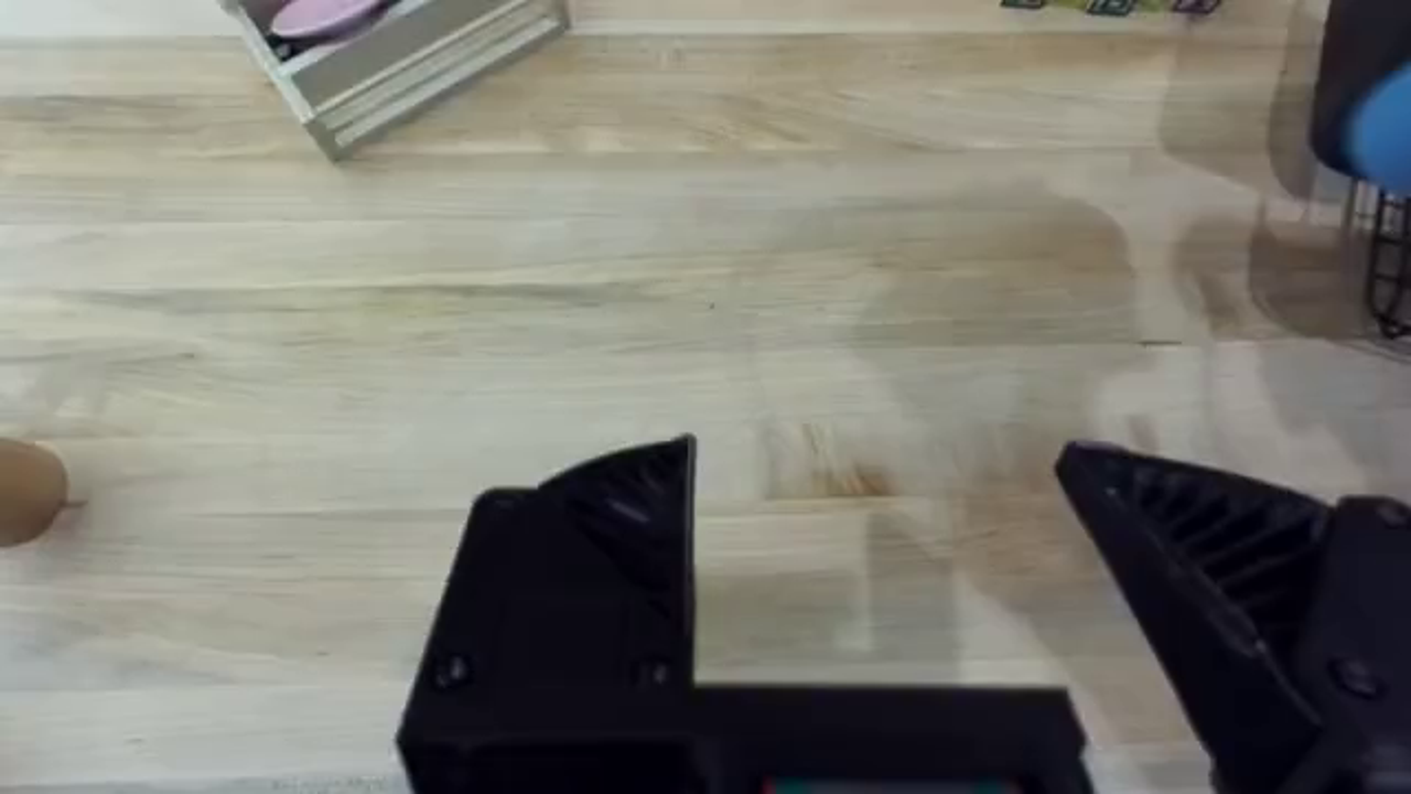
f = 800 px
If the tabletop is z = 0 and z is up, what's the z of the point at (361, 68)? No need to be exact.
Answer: 1 in
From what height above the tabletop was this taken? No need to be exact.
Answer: 18 in
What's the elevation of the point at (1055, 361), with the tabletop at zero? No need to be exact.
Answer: 0 in
